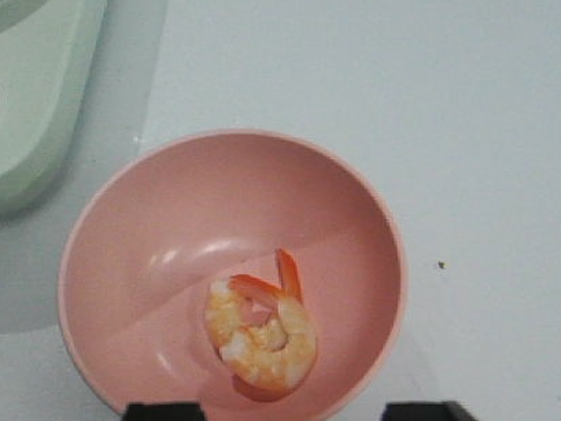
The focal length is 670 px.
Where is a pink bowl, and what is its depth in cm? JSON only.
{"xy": [202, 211], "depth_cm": 31.4}
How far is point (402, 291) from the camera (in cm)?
26.3
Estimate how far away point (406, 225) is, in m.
0.34
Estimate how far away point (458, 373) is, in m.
0.30
